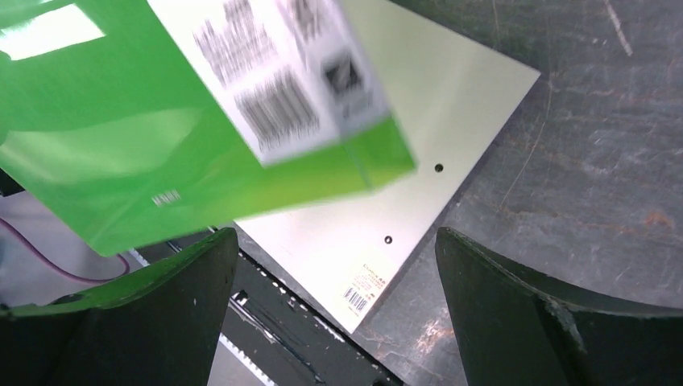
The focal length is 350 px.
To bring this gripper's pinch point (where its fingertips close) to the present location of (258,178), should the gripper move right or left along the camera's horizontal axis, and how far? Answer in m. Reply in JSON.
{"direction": "left", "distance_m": 0.033}

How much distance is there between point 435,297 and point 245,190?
0.264m

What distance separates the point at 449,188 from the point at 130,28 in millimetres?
270

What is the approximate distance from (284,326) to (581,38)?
42.4cm

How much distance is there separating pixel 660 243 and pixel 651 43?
0.521 ft

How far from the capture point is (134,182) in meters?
0.181

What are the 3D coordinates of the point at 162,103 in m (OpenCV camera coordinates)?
(-0.074, -0.038, 0.145)

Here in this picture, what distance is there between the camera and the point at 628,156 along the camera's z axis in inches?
11.09

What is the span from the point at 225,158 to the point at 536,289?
0.404 feet

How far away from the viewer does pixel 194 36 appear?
11.4 centimetres

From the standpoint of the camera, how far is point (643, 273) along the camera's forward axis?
0.283 metres

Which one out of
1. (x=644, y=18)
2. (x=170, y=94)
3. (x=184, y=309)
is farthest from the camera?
(x=644, y=18)

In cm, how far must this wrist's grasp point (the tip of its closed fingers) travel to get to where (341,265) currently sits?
23.4

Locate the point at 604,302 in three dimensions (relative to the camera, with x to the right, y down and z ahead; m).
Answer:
(0.053, 0.022, 0.070)

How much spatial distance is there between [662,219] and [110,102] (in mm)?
385

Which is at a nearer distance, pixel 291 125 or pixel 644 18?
pixel 291 125

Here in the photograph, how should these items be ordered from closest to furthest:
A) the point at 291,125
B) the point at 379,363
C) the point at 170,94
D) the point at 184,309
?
the point at 184,309 < the point at 291,125 < the point at 170,94 < the point at 379,363

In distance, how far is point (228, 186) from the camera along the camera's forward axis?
6.27 inches

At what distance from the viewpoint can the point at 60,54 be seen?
0.147 m

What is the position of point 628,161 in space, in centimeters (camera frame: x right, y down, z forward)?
(23.6, -2.7, 28.2)

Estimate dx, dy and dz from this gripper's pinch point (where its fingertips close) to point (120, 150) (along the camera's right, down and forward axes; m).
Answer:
(-0.106, -0.038, 0.021)

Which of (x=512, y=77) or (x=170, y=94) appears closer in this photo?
(x=170, y=94)

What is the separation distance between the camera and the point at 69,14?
0.135 m

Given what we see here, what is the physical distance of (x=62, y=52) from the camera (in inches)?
5.75

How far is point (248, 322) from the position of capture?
0.449 m

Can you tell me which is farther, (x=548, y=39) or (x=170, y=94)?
(x=548, y=39)

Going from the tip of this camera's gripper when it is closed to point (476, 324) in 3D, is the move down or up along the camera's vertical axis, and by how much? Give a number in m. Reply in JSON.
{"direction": "down", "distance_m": 0.023}
